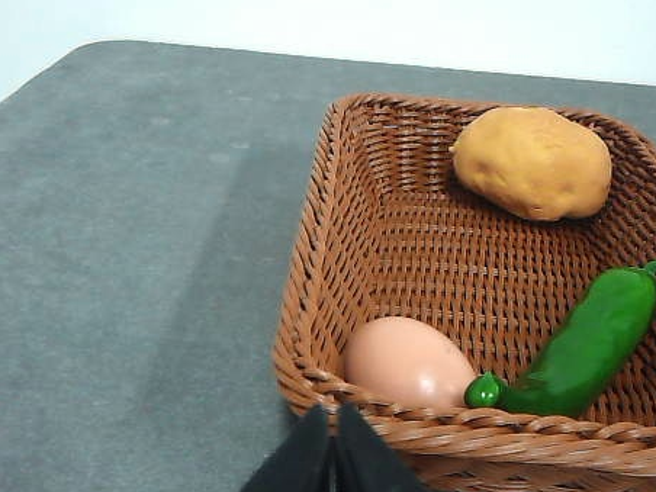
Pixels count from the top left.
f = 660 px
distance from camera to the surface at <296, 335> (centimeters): 22.9
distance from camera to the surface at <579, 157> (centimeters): 38.2
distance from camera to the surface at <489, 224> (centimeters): 41.6
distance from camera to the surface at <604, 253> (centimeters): 38.0
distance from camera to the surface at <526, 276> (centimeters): 36.9
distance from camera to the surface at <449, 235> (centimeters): 40.2
